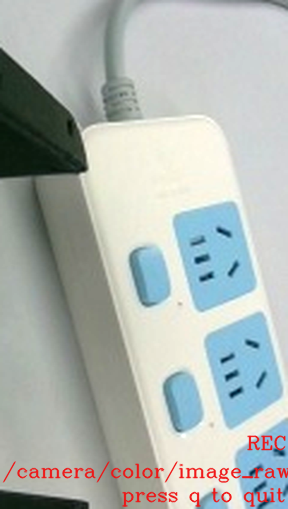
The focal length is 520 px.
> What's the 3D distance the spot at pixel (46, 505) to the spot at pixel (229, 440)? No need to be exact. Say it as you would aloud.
One hundred one millimetres
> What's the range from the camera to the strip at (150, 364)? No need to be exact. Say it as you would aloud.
One hundred sixty-two millimetres
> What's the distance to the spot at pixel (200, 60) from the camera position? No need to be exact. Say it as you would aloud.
Two hundred forty-four millimetres
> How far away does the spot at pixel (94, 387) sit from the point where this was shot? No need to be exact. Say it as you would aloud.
One hundred seventy-four millimetres
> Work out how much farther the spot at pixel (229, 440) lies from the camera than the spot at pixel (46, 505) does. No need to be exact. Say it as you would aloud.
Eighty-seven millimetres
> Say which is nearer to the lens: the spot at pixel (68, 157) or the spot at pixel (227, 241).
The spot at pixel (68, 157)
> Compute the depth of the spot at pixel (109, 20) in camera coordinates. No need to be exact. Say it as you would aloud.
One hundred ninety-six millimetres
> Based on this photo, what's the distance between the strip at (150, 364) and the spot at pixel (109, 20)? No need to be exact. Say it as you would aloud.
One hundred twenty-six millimetres
